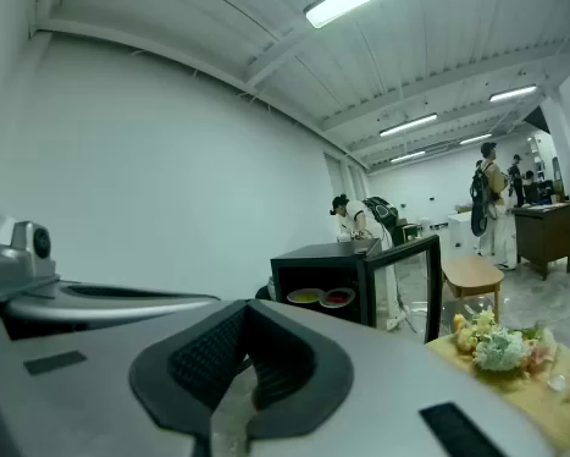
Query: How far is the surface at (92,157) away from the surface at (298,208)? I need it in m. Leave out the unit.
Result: 2.25
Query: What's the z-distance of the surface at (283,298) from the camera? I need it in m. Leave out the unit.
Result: 0.77
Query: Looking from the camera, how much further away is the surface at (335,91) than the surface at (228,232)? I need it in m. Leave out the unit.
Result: 0.76
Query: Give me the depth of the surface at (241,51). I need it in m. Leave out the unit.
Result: 1.36
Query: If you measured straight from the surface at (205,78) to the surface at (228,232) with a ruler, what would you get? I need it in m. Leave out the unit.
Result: 1.66
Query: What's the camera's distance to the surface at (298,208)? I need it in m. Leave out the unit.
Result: 2.49
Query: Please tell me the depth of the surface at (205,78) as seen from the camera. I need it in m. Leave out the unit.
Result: 1.47
